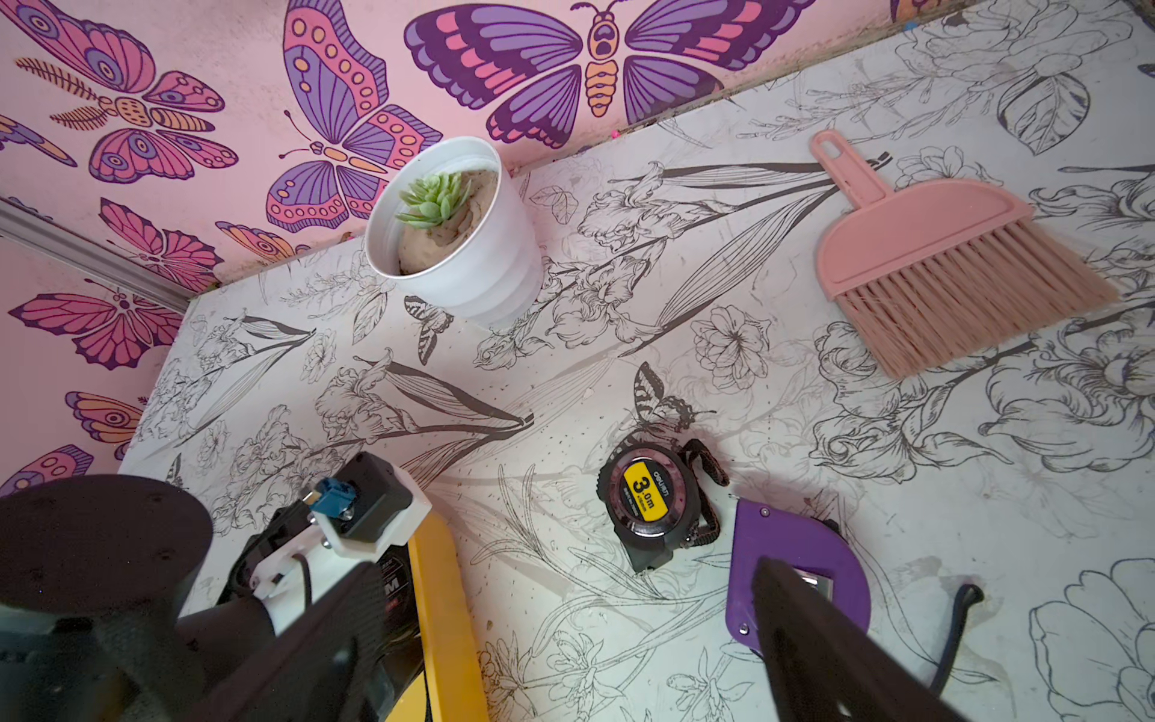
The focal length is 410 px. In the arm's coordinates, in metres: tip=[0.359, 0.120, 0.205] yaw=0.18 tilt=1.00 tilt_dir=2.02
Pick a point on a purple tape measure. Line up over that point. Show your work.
Purple tape measure: at (782, 537)
Where the gripper would land: (688, 585)
Offset right in the picture: about 0.057 m
Offset up in the picture: about 0.021 m
Picture right, in the arm's axes = (cos(yaw), sin(yaw)) = (cos(0.18), sin(0.18)) = (0.984, 0.179)
Picture up, in the arm's axes = (-sin(yaw), cos(yaw)) = (-0.179, 0.984)
Move = offset right * picture right + offset up * picture up = 0.057 * (0.984, 0.179) + 0.021 * (-0.179, 0.984) = (0.052, 0.031) m
New position = tip + move = (0.359, 0.120) + (0.052, 0.031) = (0.411, 0.151) m
Distance to move = sqrt(0.052^2 + 0.031^2) = 0.061 m
Already lined up (within 0.02 m)? 0.061 >= 0.02, so no
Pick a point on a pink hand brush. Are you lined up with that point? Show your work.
Pink hand brush: at (937, 263)
Where the gripper would land: (688, 585)
Offset right in the picture: about 0.181 m
Offset up in the picture: about 0.171 m
Picture right, in the arm's axes = (cos(yaw), sin(yaw)) = (cos(0.18), sin(0.18)) = (0.984, 0.179)
Picture up, in the arm's axes = (-sin(yaw), cos(yaw)) = (-0.179, 0.984)
Move = offset right * picture right + offset up * picture up = 0.181 * (0.984, 0.179) + 0.171 * (-0.179, 0.984) = (0.147, 0.201) m
New position = tip + move = (0.359, 0.120) + (0.147, 0.201) = (0.506, 0.321) m
Distance to move = sqrt(0.147^2 + 0.201^2) = 0.249 m
Lined up (within 0.02 m)? 0.249 >= 0.02, so no
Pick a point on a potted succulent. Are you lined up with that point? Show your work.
Potted succulent: at (447, 220)
Where the gripper would land: (688, 585)
Offset right in the picture: about -0.138 m
Offset up in the picture: about 0.235 m
Picture right, in the arm's axes = (cos(yaw), sin(yaw)) = (cos(0.18), sin(0.18)) = (0.984, 0.179)
Picture up, in the arm's axes = (-sin(yaw), cos(yaw)) = (-0.179, 0.984)
Move = offset right * picture right + offset up * picture up = -0.138 * (0.984, 0.179) + 0.235 * (-0.179, 0.984) = (-0.178, 0.207) m
New position = tip + move = (0.359, 0.120) + (-0.178, 0.207) = (0.181, 0.327) m
Distance to move = sqrt((-0.178)^2 + 0.207^2) = 0.273 m
Lined up (within 0.02 m)? 0.273 >= 0.02, so no
